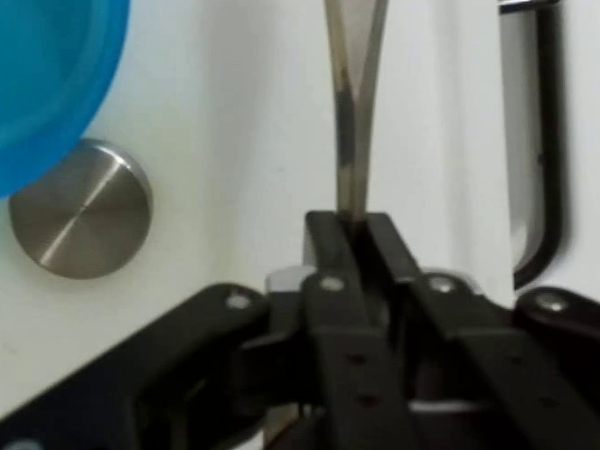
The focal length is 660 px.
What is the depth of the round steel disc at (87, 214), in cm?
21.1
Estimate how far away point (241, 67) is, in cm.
21.4
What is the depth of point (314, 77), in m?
0.215
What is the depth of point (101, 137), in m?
0.218
